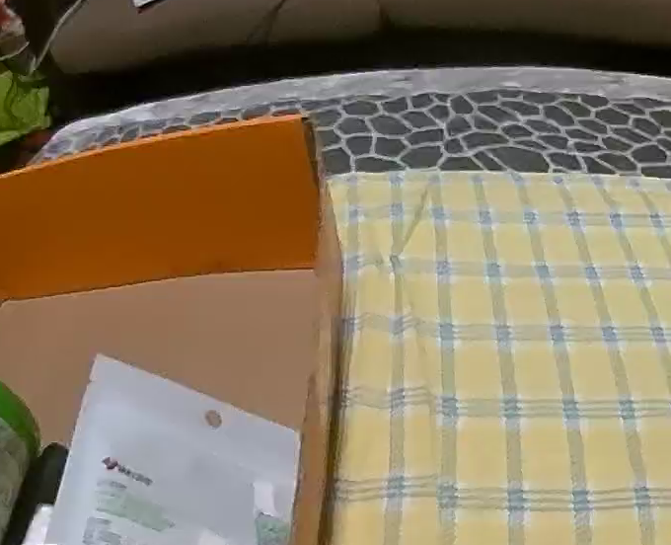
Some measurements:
The depth at point (x=190, y=135) is 29.4 cm.
Comparing point (x=427, y=322) and point (x=439, y=79), the more distant object is point (x=439, y=79).
Relative to the camera, point (x=525, y=101) sits at a depth of 48.5 cm.
The distance of point (x=190, y=135) from point (x=270, y=152) is about 4.0 cm.
From the viewpoint, point (x=374, y=56) is farther than point (x=270, y=152) by approximately 68.2 cm.
